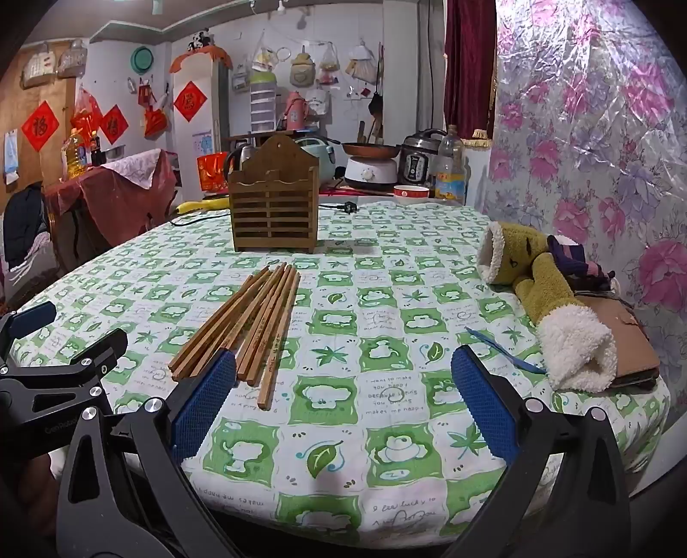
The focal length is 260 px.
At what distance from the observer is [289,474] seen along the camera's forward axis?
0.370 feet

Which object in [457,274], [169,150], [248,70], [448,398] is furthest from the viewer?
[169,150]

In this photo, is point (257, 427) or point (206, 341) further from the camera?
point (206, 341)

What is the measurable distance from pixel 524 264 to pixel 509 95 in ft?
1.957

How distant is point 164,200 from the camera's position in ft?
5.754

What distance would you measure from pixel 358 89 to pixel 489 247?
251.8 centimetres

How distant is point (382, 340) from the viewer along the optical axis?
23.2 centimetres

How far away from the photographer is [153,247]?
0.454m

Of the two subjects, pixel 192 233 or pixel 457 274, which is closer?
pixel 457 274

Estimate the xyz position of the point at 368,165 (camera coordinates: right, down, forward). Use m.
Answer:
(0.097, -0.437, 0.992)

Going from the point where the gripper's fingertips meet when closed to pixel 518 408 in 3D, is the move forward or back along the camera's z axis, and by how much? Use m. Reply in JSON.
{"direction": "back", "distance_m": 0.067}

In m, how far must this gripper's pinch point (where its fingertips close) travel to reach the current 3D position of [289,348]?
0.105

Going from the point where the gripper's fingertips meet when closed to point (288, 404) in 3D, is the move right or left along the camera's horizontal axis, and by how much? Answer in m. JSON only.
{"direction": "left", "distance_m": 0.039}

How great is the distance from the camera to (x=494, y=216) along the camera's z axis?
2.420ft

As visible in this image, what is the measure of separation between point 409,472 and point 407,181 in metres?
1.063

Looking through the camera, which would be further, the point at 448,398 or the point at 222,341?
the point at 222,341

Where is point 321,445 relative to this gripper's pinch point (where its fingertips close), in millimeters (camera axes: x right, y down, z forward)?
(-15, 66, 5)

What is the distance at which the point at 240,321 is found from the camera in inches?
9.58

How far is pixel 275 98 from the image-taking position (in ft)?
6.300

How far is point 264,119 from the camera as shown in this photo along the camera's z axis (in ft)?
6.561

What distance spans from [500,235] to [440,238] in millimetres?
226

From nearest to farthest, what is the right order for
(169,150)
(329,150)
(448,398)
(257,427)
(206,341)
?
(257,427), (448,398), (206,341), (329,150), (169,150)

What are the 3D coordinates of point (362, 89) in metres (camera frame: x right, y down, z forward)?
(0.176, -1.794, 2.102)

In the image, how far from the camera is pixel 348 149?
995mm

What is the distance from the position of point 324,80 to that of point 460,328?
268.9cm

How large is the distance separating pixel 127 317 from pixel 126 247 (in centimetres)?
36.7

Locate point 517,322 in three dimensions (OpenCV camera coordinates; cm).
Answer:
(19.4, 5.3, 24.6)
